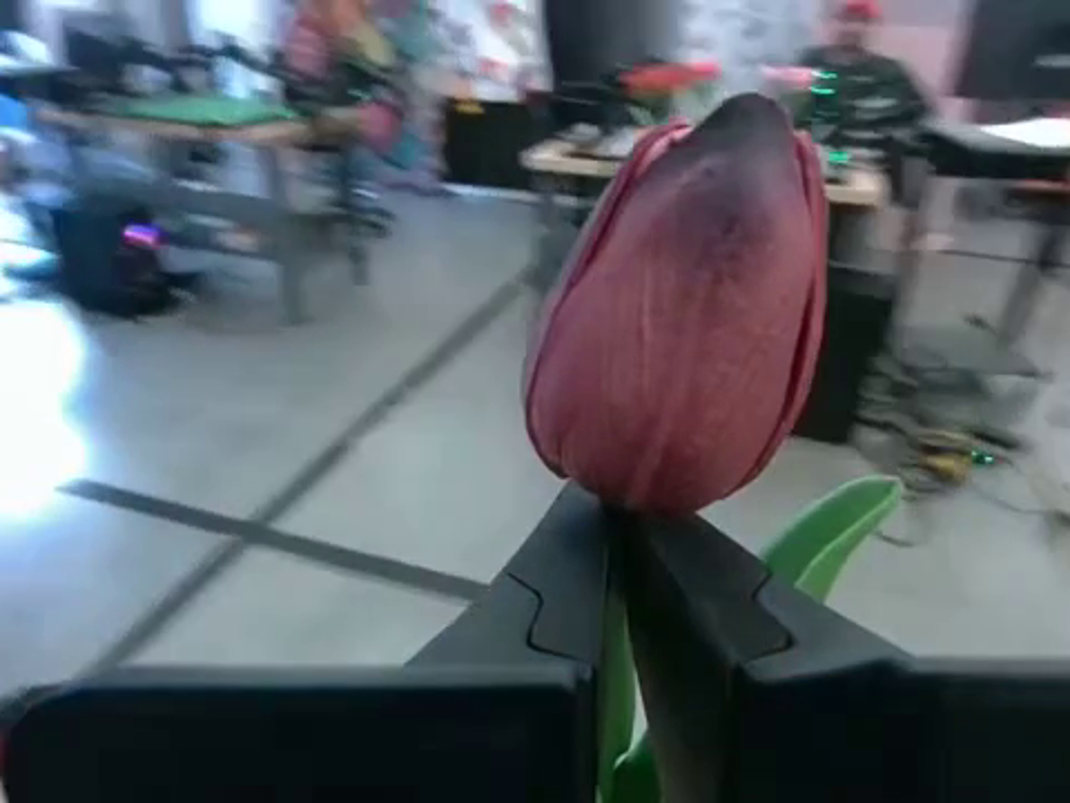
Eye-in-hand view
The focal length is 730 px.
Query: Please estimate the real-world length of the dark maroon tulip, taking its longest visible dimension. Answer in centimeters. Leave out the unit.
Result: 5.2
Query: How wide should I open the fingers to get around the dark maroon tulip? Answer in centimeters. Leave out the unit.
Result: 3.4
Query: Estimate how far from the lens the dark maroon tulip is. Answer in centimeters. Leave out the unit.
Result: 8.7
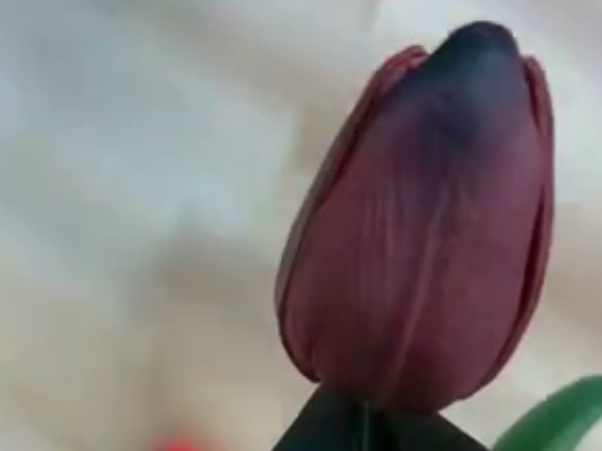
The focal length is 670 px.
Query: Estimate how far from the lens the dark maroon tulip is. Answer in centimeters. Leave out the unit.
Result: 8.7
